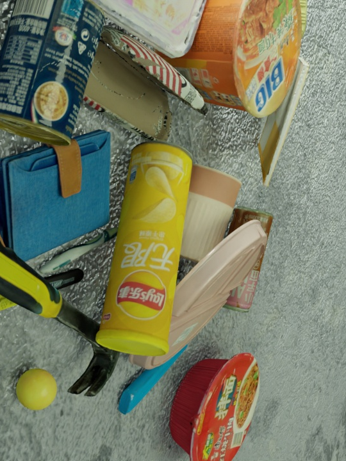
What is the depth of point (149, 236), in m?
0.564
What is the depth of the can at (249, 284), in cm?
85.4
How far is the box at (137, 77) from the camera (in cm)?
59.0
